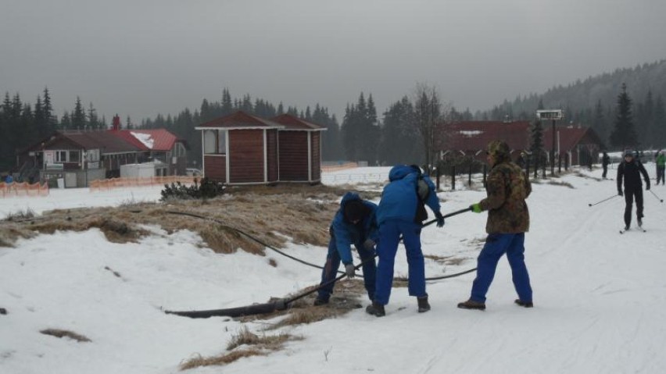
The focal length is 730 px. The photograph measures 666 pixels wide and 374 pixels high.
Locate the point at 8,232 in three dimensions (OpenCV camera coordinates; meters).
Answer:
(-4.51, 0.63, 10.09)

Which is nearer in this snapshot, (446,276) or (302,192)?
(446,276)

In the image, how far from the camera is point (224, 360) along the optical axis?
6.92 metres

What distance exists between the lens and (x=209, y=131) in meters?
32.7

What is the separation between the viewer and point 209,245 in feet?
39.9

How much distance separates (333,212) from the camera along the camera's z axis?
19.8 metres

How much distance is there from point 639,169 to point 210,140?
2010 cm

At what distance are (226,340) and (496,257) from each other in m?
3.24

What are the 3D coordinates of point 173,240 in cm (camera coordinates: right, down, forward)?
(-261, 87, 1188)

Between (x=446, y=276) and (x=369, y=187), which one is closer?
(x=446, y=276)

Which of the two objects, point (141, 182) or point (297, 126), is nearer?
point (297, 126)

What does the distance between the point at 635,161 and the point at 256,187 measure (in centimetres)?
1791

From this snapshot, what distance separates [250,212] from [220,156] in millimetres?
16325

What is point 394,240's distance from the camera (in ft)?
27.7

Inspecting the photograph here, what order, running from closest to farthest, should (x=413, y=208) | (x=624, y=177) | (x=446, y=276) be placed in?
(x=413, y=208)
(x=446, y=276)
(x=624, y=177)

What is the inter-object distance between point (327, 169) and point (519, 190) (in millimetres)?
63728

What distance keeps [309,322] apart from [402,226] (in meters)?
1.53

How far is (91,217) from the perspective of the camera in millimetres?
12125

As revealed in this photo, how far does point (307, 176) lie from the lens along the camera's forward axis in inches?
1315

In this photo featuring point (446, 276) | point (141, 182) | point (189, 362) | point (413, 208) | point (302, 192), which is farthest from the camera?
point (141, 182)

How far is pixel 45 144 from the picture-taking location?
7106cm

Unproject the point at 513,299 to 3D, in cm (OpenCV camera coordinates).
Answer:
(229, 143, 921)

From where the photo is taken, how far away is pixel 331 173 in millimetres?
65750
